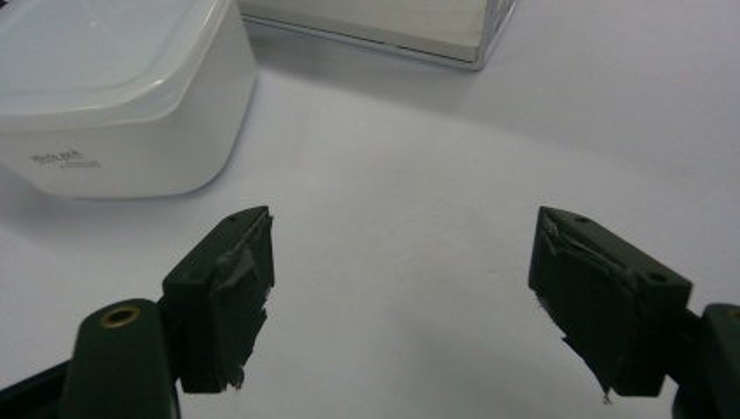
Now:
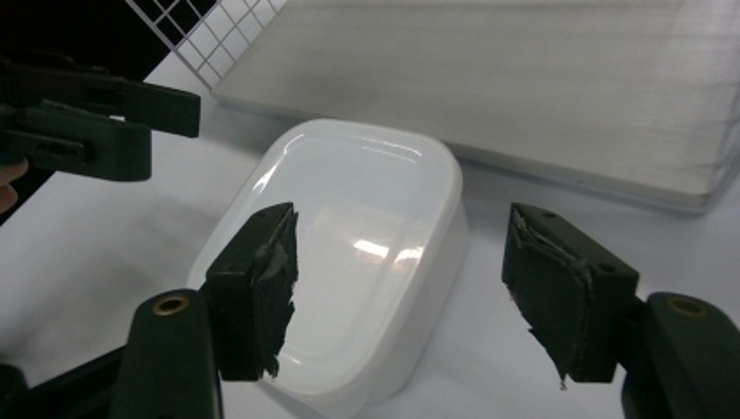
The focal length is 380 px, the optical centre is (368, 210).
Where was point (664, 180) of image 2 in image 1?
[450, 40]
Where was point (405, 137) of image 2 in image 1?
out of view
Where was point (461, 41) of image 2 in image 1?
out of view
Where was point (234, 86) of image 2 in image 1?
out of view
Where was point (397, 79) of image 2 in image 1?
out of view
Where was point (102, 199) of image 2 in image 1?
out of view
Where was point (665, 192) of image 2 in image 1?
[451, 49]
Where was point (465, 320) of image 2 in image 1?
[290, 137]
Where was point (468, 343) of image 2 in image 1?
[290, 151]
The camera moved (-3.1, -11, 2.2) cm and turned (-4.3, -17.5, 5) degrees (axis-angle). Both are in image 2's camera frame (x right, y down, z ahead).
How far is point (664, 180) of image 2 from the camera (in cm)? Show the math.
Same point in image 1: (450, 40)
Lens distortion: small
Without the rotation = (450, 40) rotated by (4.3, 17.5, -5) degrees = (571, -32)
Parallax in y = -32 - 180 = -212 px
Pixels from centre = -32 - 210 = -242 px
Depth = (focal length * move down - pixels from centre * move ahead) / parallax = (380 * (-11) - (-242) * 2.2) / (-212) = (-4180 - (-532.4)) / (-212) = -3647.6 / (-212) = 17.2 cm
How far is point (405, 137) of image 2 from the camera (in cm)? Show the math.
Same point in image 1: out of view, so can't triangulate
Depth: about 17.6 cm
